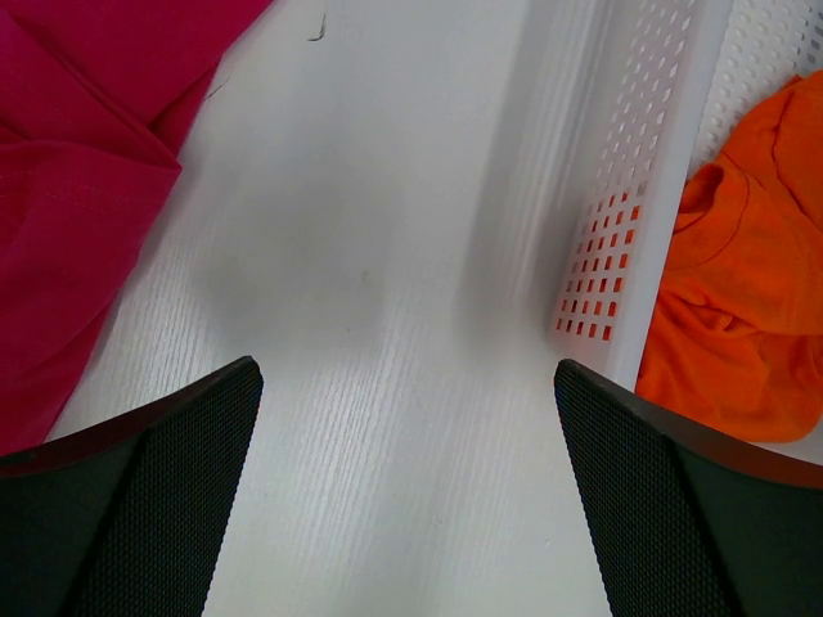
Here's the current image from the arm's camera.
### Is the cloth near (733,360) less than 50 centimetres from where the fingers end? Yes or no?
Yes.

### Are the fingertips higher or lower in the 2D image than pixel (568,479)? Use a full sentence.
In the 2D image, the fingertips appear higher than pixel (568,479).

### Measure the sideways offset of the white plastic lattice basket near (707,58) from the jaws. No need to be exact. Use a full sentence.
Seen from the wrist camera, the white plastic lattice basket near (707,58) is offset from the fingertips by 11 centimetres to the right.

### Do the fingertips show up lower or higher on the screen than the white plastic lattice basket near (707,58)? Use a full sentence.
The fingertips are lower in the 2D image.

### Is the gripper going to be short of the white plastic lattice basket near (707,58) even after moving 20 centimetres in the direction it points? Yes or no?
No.

